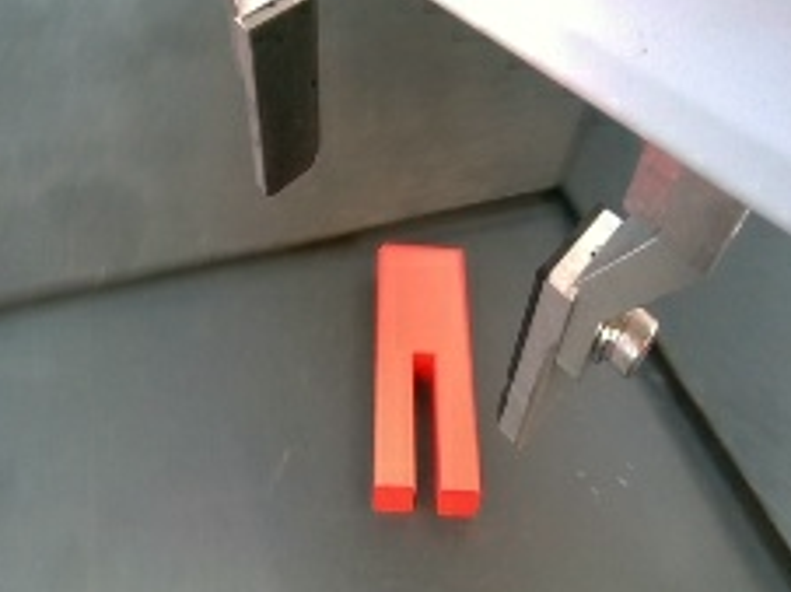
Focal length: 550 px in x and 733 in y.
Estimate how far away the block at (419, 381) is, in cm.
22.8
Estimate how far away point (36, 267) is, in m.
0.253
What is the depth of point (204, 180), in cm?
26.3
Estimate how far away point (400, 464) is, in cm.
20.8
